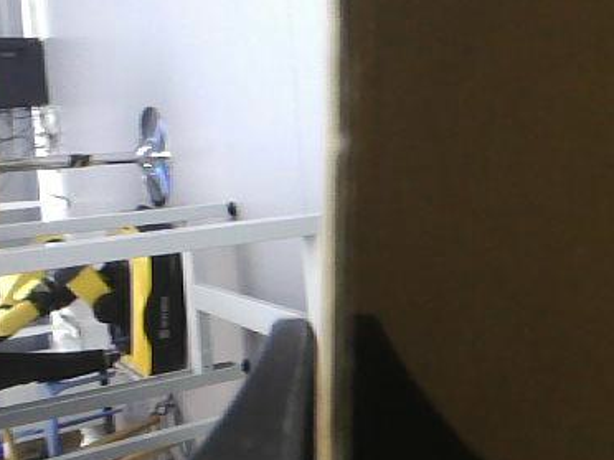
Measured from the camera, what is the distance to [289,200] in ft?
6.536

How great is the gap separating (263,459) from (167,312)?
256.8cm

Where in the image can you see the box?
[591, 55]

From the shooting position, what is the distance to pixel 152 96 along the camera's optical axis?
8.975ft

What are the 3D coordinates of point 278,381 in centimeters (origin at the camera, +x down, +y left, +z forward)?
(1.8, 0.3, 9.7)

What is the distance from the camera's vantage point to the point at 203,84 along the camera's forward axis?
7.746 ft

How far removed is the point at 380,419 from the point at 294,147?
1860mm

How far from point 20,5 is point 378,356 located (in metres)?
4.123

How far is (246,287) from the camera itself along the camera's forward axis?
2.255 metres

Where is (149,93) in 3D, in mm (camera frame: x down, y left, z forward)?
(-468, 537, 2764)

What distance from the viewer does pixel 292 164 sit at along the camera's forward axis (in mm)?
1953

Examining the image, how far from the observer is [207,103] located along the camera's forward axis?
236.2 centimetres

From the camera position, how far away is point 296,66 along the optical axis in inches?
74.23

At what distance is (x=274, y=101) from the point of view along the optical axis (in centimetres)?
200.3
